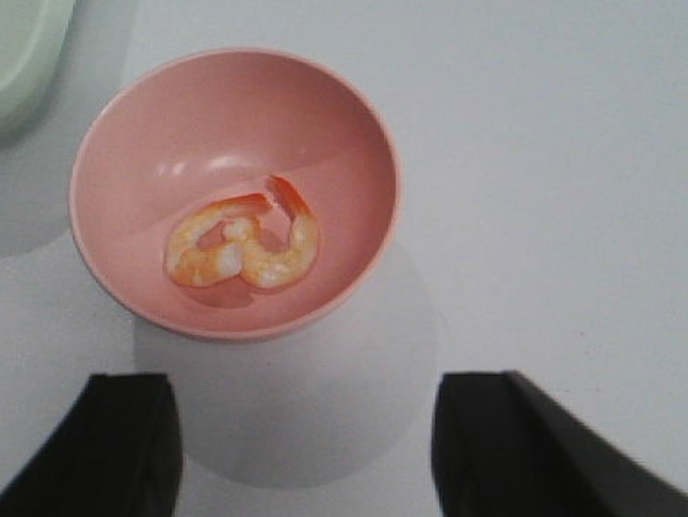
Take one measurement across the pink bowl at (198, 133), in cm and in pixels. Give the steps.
True size ~ 13.3 cm
Edge pixels: (70, 195), (399, 195)
Size in pixels = 399 - 70 = 329 px
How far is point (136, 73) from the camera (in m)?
0.39
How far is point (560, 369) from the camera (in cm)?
31.7
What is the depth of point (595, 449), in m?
0.09
